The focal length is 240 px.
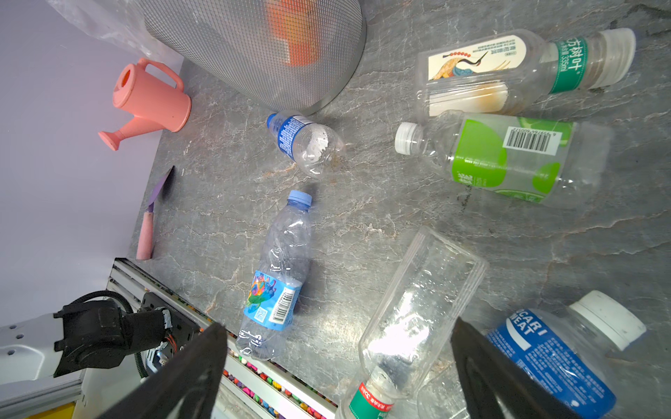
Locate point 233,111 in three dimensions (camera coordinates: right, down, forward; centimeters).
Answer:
(-22.0, -17.7, 49.2)

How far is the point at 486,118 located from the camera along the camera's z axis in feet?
0.67

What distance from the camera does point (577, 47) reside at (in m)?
0.19

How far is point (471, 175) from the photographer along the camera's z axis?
0.21m

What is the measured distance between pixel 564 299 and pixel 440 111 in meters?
0.19

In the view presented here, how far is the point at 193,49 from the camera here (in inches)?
10.15

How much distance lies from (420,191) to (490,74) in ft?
0.40

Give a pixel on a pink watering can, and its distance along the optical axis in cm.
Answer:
[149, 98], 51.5 cm

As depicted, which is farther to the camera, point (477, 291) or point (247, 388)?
point (247, 388)

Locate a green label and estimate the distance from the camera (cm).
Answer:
(368, 404), 21.2 cm

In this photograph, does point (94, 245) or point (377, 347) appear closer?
point (377, 347)

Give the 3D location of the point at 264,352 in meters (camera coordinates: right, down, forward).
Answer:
(-0.084, 0.158, 0.264)

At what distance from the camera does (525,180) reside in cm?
18.6

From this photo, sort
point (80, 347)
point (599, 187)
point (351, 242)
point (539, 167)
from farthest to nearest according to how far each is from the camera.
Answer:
point (80, 347)
point (351, 242)
point (599, 187)
point (539, 167)

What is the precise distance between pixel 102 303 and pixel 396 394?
0.46 meters

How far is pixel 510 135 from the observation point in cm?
19.0

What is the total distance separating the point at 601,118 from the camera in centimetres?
20.9

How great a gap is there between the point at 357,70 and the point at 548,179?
0.914 feet

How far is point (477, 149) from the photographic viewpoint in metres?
0.20
